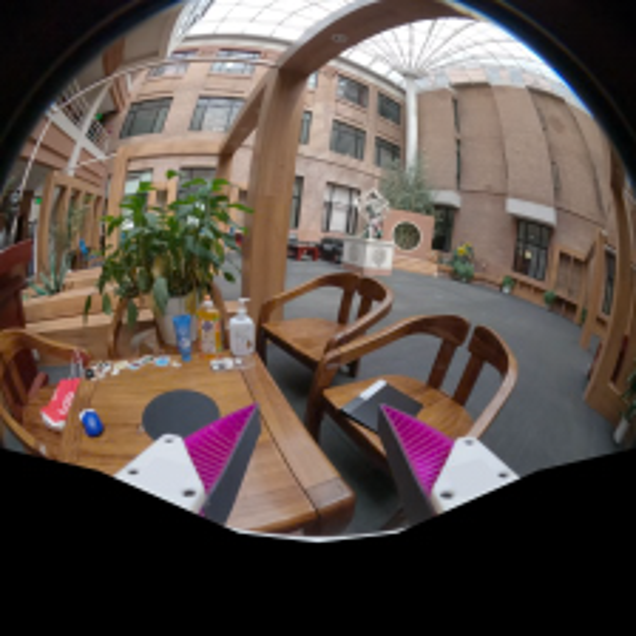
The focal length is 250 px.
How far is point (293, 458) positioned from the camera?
45.8 cm

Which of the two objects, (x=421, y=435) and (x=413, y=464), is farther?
(x=421, y=435)

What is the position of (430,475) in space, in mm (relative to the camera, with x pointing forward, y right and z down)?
(77, 45, 64)

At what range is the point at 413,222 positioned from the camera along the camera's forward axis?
7747 mm

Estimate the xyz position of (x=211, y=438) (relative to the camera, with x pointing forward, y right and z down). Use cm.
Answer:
(10.7, -5.4, 6.2)

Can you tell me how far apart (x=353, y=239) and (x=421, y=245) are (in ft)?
11.078

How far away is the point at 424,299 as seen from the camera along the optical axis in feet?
13.710

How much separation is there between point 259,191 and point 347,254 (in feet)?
15.658

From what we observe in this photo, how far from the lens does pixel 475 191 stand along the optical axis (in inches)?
256.05

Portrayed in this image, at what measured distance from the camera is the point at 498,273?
21.146 feet

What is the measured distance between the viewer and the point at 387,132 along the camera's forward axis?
7.658 metres

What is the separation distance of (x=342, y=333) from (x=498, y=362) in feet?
2.391

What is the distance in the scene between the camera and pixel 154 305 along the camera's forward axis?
0.956 m

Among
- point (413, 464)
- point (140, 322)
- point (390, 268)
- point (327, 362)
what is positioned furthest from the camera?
point (390, 268)

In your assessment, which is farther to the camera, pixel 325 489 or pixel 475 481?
pixel 325 489

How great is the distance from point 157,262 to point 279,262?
1079 millimetres

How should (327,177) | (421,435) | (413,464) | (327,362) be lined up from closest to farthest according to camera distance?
(413,464) → (421,435) → (327,362) → (327,177)

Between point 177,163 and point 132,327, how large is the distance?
6406 millimetres

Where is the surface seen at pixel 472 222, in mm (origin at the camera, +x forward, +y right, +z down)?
(6979, 5388, -3294)

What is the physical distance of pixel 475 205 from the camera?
6693mm

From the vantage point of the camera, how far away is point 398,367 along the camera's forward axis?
6.745ft

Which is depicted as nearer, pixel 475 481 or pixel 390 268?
pixel 475 481
